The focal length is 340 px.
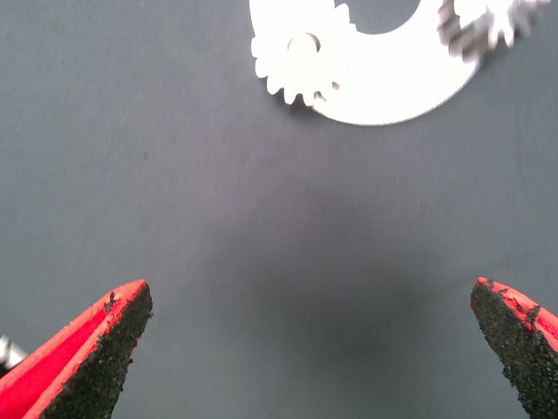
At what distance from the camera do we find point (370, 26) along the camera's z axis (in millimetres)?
182

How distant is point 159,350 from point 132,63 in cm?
18.5

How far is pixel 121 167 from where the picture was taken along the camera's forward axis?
0.21m

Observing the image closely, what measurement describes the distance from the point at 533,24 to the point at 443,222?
0.12 metres

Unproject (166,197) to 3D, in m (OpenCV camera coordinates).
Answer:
(-0.075, -0.005, 0.212)

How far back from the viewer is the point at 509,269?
20.7 centimetres

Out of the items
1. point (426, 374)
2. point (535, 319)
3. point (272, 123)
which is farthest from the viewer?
point (426, 374)

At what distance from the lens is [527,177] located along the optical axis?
0.636 feet

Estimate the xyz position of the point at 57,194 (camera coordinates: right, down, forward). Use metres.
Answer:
(-0.148, -0.007, 0.216)

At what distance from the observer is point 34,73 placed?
202mm

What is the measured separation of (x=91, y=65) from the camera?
7.80 inches

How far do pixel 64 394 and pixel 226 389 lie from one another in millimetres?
190

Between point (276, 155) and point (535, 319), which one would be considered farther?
point (276, 155)

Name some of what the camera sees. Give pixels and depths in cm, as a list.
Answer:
- pale gear [301, 65]: 18.2 cm
- plate [384, 83]: 18.3 cm

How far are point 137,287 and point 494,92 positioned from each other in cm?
20.4

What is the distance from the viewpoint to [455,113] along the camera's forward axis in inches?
7.47

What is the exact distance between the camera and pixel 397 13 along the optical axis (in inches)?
7.08

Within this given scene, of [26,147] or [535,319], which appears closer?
[535,319]
